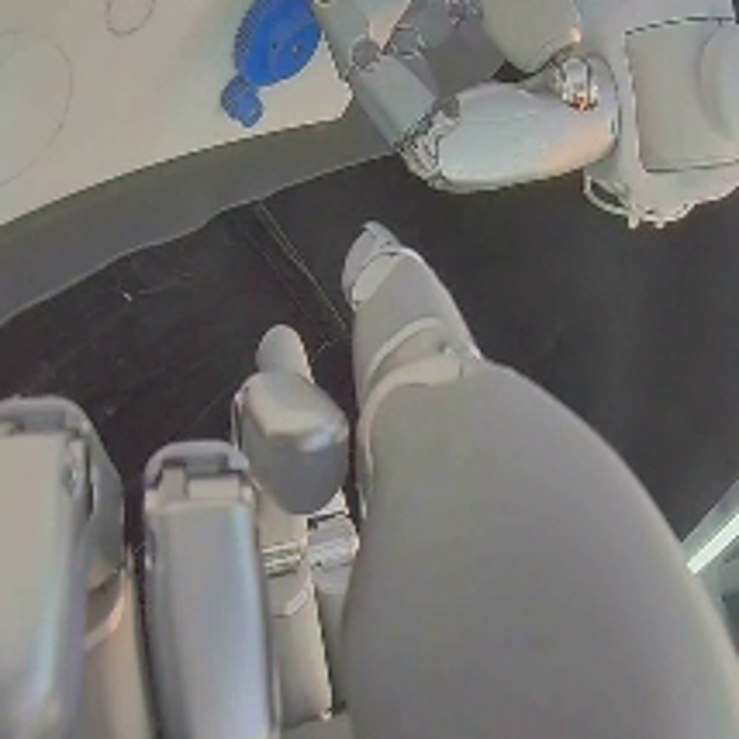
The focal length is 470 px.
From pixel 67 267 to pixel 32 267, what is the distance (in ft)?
0.102

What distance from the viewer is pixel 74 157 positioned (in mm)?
202

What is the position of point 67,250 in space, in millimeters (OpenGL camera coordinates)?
(-182, 61, -248)

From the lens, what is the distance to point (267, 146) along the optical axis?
1.213 ft

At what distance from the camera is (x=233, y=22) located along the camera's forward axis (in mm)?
224

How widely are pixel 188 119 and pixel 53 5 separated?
12.1 centimetres

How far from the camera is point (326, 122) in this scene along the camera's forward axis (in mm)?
419

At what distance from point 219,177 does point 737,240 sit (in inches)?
39.73

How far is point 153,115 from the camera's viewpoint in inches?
9.06

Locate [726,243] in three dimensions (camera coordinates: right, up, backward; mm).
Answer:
(754, 236, -802)

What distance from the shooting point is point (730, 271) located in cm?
81.6

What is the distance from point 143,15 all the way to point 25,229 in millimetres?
106

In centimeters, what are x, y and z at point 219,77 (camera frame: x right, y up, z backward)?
(-8.9, 13.8, -25.1)

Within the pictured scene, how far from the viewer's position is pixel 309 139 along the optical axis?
420mm

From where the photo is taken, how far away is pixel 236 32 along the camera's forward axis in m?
0.232

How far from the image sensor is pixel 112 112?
0.665 feet
